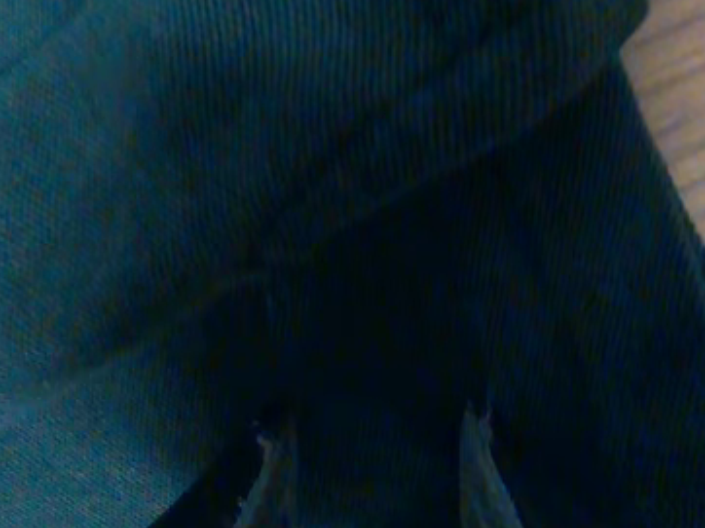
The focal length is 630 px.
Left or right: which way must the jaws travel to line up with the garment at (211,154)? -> Left.
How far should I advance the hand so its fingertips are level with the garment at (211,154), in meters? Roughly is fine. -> About 0.02m.
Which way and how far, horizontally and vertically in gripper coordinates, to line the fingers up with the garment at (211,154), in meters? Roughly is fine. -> 0.03m left; 0.04m up.
